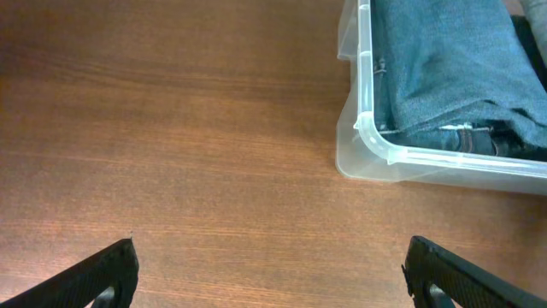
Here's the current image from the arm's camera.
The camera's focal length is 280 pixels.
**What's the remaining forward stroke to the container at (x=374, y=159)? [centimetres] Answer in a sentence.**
The fingertips would draw level with the container after a forward move of 12.0 centimetres.

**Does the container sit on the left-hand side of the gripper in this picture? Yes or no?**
No

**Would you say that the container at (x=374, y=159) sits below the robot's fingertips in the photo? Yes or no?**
No.

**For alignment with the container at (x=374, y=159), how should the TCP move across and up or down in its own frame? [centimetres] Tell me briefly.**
Move 7.8 centimetres right and 2.5 centimetres down.

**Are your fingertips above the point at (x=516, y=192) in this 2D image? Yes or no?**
No.

